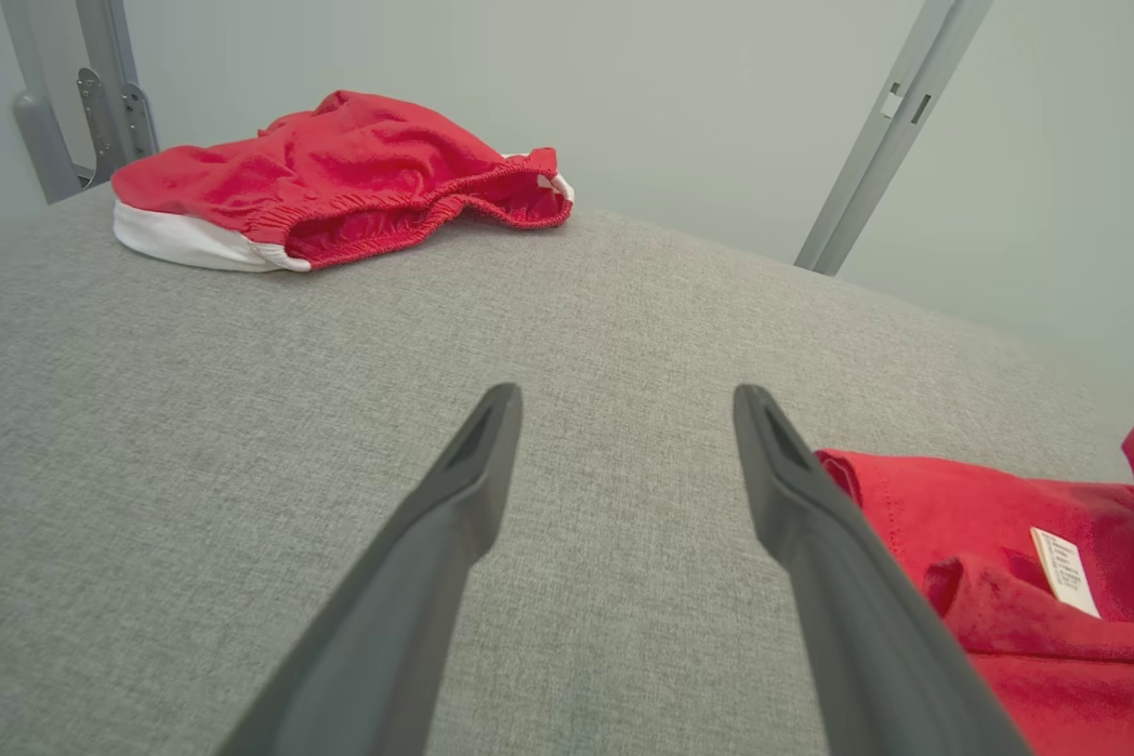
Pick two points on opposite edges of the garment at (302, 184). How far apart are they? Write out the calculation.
True size: about 20.2 cm
Opposite edges: (114, 218), (493, 150)
Size in the image = sqrt((493 - 114)^2 + (218 - 150)^2) = 385 px
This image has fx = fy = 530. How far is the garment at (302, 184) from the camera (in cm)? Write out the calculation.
Depth = focal length * true size / size in the image = 530 * 20.2 / 385 = 27.8 cm
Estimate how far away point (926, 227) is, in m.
0.668
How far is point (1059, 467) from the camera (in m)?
0.289
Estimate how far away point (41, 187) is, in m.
0.585
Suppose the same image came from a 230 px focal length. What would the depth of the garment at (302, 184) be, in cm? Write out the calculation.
Depth = focal length * true size / size in the image = 230 * 20.2 / 385 = 12.1 cm
